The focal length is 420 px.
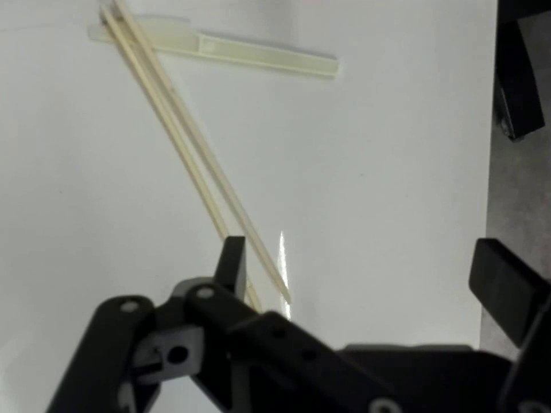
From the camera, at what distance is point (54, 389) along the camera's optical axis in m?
0.337

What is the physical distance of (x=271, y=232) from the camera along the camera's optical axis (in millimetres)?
282

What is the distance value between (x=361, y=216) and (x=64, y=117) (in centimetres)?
20.0

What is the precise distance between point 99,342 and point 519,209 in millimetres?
1229

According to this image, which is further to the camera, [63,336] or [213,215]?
[63,336]

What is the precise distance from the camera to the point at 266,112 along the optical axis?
0.848 feet

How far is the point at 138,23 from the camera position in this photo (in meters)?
0.249

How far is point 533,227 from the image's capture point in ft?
3.701

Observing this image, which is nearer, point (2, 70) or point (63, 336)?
point (2, 70)

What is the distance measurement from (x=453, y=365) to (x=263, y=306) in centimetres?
21.8

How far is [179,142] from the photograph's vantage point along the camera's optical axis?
26.8cm

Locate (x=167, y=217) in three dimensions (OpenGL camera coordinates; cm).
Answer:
(-7.3, -0.8, -28.4)

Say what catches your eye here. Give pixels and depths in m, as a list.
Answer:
- counter (395, 189): 0.267 m

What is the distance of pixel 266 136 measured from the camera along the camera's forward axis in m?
0.263

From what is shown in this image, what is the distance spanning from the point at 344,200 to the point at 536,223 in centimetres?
107.6

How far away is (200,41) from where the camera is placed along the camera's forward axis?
24.9cm

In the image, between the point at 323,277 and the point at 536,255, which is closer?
the point at 323,277

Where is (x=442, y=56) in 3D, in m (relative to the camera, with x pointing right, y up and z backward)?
(0.096, 0.086, -0.242)
